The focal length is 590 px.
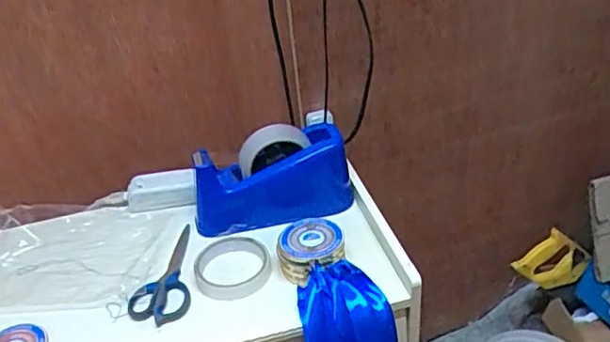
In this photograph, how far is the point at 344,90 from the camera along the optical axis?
1.06 metres

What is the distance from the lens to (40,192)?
1.14 meters

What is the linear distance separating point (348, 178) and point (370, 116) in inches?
10.79

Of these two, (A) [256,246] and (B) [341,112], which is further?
(B) [341,112]

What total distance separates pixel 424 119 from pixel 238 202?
1.631ft

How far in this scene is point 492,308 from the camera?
1465 mm

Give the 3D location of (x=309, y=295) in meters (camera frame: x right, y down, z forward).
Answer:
(0.005, 0.139, 0.659)

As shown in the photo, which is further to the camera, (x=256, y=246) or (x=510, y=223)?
(x=510, y=223)

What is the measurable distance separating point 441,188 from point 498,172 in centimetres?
13.2

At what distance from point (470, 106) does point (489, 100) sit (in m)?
0.04

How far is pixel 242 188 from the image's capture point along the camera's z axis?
77.4cm

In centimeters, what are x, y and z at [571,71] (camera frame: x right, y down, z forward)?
(55.7, -20.7, 123.1)

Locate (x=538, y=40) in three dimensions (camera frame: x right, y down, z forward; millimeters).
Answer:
(461, -257, 1163)

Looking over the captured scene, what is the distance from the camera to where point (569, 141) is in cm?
129.7

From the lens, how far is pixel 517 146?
4.146ft

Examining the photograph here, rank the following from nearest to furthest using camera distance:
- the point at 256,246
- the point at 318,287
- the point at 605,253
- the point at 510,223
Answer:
the point at 318,287 < the point at 256,246 < the point at 605,253 < the point at 510,223

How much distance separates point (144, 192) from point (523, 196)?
85.8cm

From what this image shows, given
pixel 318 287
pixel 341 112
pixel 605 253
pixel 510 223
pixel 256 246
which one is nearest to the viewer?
pixel 318 287

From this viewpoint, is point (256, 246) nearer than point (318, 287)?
No

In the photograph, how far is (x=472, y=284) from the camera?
4.570 feet

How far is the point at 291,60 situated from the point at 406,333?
515 millimetres

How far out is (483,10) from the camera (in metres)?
1.10

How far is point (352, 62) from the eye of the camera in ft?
3.42
